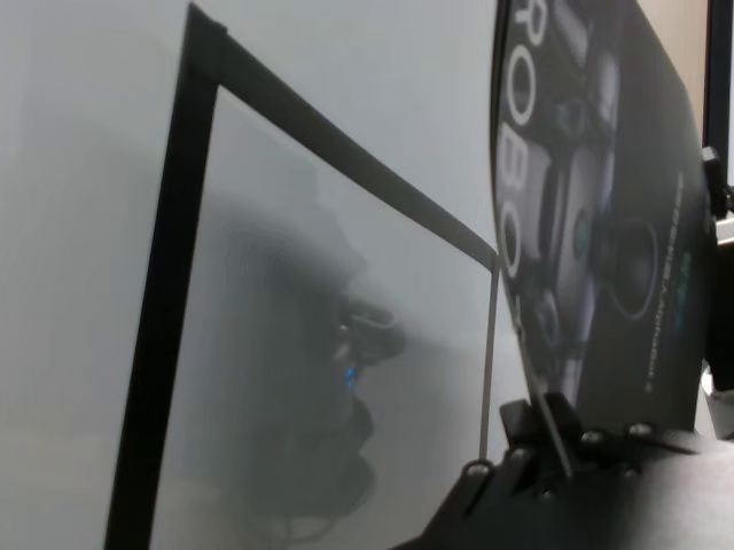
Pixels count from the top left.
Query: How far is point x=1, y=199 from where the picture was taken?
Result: 17.5 centimetres.
